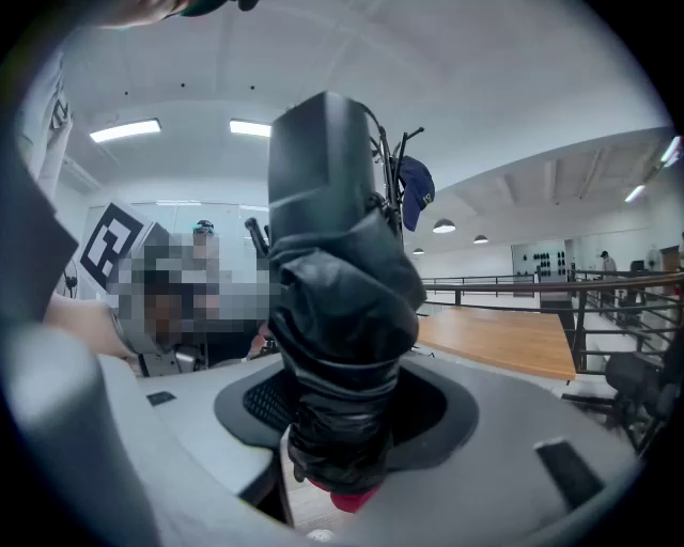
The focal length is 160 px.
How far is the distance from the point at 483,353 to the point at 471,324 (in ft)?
1.60

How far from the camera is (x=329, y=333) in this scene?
61mm

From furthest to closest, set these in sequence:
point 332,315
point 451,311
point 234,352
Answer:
point 451,311 > point 234,352 > point 332,315

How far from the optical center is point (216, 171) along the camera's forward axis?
2.18m

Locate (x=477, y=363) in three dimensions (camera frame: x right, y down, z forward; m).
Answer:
(0.613, 0.427, 0.549)

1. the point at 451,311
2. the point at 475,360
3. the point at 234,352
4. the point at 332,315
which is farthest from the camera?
the point at 451,311

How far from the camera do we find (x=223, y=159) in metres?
2.17

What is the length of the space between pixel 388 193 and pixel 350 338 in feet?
1.90

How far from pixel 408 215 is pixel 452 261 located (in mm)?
6542

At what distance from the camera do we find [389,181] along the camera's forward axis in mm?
519

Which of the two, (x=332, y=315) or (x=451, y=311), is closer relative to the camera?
(x=332, y=315)

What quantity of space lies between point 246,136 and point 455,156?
11.186 ft

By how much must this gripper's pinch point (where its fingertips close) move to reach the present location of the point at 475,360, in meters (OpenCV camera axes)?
(0.613, 0.362, 0.454)

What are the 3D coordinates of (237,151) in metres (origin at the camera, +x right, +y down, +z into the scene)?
(-1.925, -2.185, 2.224)

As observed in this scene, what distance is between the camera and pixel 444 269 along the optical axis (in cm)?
578.5

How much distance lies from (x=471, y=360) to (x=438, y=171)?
2239mm

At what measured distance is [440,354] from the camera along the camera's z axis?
72.7cm

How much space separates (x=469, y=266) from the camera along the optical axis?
4.96 metres

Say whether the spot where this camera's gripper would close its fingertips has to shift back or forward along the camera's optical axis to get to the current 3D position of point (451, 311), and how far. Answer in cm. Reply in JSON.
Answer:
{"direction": "forward", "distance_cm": 127.3}

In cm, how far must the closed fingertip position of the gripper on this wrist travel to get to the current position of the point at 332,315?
5.9

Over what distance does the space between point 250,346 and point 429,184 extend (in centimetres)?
60.3

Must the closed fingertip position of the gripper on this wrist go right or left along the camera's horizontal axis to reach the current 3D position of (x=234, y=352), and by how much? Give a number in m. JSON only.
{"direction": "left", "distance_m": 0.107}

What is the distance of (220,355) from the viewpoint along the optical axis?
0.427ft

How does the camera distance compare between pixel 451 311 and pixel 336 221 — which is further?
pixel 451 311

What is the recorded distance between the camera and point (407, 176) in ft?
1.50

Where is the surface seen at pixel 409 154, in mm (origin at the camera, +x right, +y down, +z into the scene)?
(1054, -1845, 2119)
